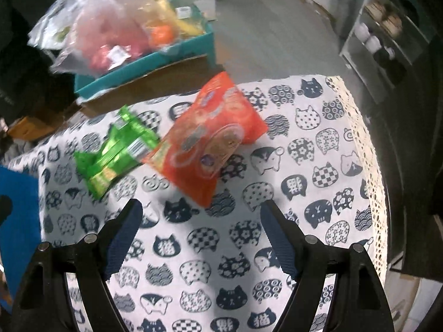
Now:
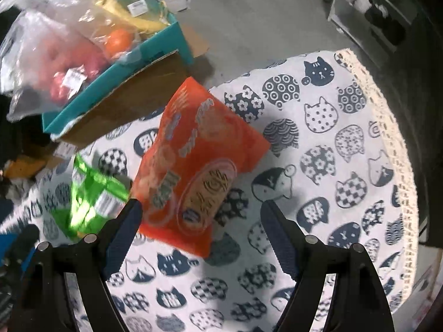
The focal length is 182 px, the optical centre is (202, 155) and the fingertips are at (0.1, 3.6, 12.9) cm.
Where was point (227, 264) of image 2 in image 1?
[223, 216]
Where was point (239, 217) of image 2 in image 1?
[238, 177]
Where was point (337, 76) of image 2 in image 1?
[324, 93]
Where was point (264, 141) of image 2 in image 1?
[265, 125]
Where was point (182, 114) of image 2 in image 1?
[215, 92]
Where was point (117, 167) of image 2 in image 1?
[150, 125]
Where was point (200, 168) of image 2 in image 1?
[222, 127]
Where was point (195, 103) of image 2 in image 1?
[225, 87]
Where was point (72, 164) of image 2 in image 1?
[113, 115]
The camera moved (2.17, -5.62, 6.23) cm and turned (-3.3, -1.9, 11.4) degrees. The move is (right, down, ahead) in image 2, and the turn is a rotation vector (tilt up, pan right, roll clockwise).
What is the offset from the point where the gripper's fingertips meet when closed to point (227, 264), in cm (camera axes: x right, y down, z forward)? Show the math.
In image 1: (223, 216)
Lens distortion: too large to triangulate
Depth by eye ≈ 16.4 cm
Right of the camera ≈ 2.7 cm
Down from the camera ≈ 11.4 cm
From the fingertips = (right, down, depth) − fingertips = (2.7, 11.4, 16.4) − (0.1, 3.6, 12.9) = (2.6, 7.8, 3.5) cm
Between the fingers? no
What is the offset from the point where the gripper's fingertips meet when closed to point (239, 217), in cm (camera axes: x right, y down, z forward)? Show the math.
In image 1: (238, 177)
Lens distortion: small
Without the rotation = (238, 177) rotated by (3.3, 1.9, -11.4) degrees = (247, 158)
Disparity in y = 158 − 217 = -59 px
Pixels from centre = 158 − 155 = 3 px
Depth = (focal length × move down − pixels from centre × move ahead) / disparity = (182 × (-5.62) − 3 × 6.23) / (-59) = (-1022.84 − 18.69) / (-59) = -1041.53 / (-59) = 17.7 cm
Right of the camera ≈ 3.8 cm
Down from the camera ≈ 6.4 cm
From the fingertips = (right, down, depth) − fingertips = (3.8, 6.4, 17.7) − (0.1, 3.6, 12.9) = (3.7, 2.8, 4.8) cm
Between the fingers? no
